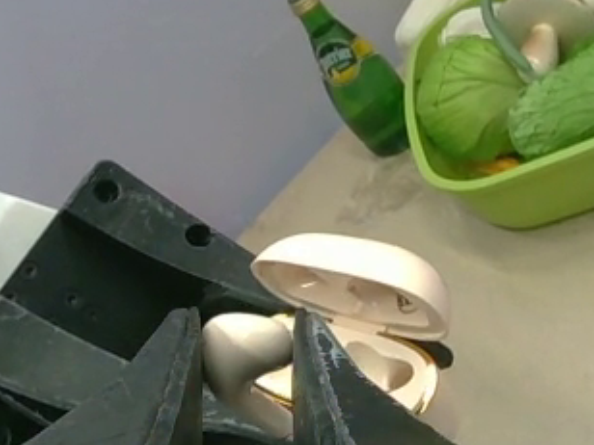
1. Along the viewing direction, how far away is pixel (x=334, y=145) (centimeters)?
Pixel (x=334, y=145) sits about 84.9 cm away.
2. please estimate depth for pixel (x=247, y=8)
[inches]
The camera is 31.8 in from pixel (x=247, y=8).
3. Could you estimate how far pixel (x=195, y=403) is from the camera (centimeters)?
The camera is 9.4 cm from pixel (x=195, y=403).
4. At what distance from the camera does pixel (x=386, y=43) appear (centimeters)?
Roughly 90.2 cm.
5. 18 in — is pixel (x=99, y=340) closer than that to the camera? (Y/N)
Y
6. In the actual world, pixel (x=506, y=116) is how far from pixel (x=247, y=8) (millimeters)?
Somewhere around 336 mm.
